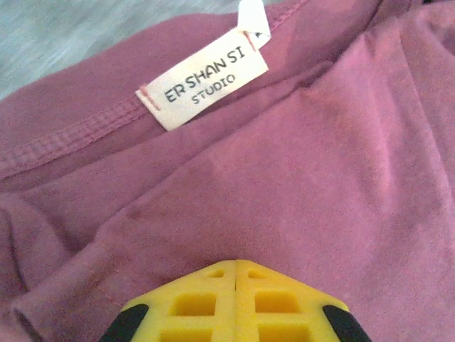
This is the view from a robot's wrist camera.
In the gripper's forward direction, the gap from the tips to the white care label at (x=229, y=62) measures 3.7 centimeters.
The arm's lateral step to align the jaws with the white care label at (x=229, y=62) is 0.2 centimeters left.
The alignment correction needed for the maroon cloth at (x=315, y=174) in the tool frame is 3.1 centimeters right and 2.4 centimeters up.
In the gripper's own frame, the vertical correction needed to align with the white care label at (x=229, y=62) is 6.4 centimeters up.
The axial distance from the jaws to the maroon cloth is 2.8 centimeters.
